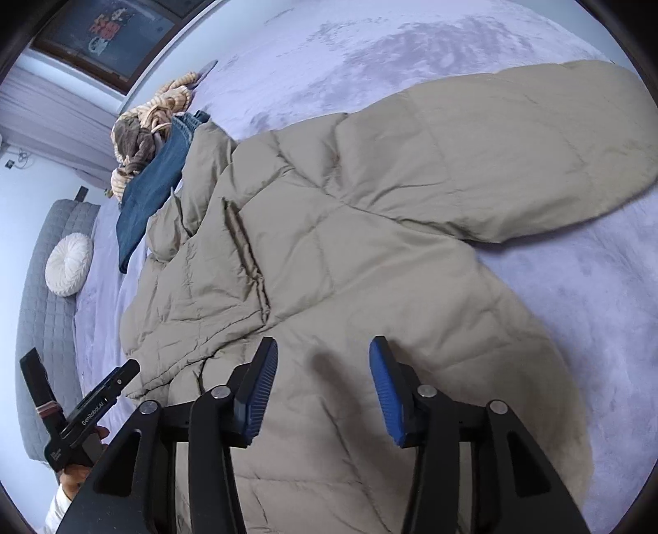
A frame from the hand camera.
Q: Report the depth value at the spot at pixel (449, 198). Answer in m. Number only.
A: 0.125
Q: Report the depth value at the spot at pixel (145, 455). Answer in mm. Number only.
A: 43
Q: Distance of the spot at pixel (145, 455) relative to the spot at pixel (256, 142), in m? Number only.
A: 0.274
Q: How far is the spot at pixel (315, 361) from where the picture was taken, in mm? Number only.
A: 144
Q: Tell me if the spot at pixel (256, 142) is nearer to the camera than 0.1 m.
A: No
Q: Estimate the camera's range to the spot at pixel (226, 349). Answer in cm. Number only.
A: 20.3
